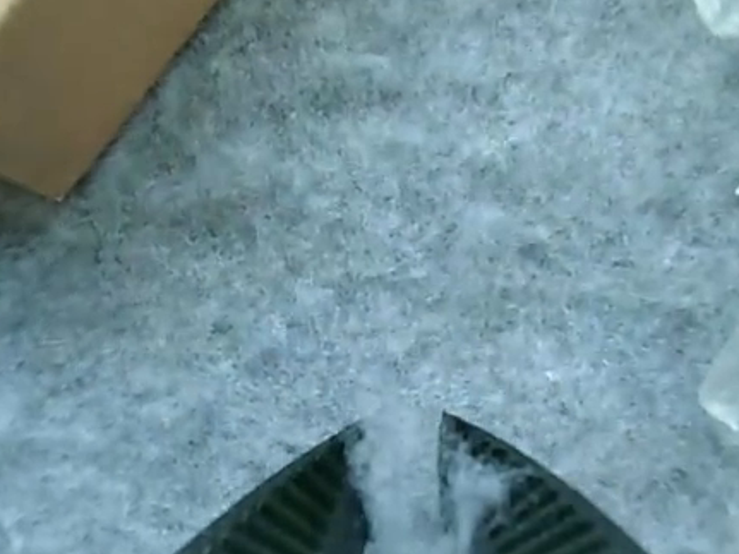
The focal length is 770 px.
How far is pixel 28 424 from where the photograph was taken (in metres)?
0.148

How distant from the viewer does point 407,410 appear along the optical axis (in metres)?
0.138

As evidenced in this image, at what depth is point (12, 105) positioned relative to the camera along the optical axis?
0.129 metres

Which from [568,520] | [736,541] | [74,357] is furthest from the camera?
[74,357]

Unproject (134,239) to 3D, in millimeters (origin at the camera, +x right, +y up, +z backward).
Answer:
(-45, 7, -152)

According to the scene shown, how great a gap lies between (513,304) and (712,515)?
1.95 inches

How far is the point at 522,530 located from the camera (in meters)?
0.102

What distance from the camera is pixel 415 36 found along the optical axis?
152mm

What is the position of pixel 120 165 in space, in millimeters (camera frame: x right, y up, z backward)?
(-48, 21, -155)

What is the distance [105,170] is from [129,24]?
0.030 metres

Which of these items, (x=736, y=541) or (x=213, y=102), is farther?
(x=213, y=102)

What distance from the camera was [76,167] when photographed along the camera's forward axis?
0.151m

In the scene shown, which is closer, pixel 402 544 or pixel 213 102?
pixel 402 544

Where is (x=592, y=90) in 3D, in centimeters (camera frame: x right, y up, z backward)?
(4.2, 3.5, -14.5)

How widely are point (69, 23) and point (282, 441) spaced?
7.7 centimetres

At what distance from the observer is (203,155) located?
154 millimetres

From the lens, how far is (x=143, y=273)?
151mm

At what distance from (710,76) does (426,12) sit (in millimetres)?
55

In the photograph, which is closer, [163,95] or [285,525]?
[285,525]

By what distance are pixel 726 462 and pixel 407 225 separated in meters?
0.070

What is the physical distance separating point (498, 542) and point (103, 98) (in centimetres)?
10.3

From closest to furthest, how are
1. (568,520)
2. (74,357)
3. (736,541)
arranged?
(568,520) < (736,541) < (74,357)

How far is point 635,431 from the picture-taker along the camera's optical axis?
5.19 inches
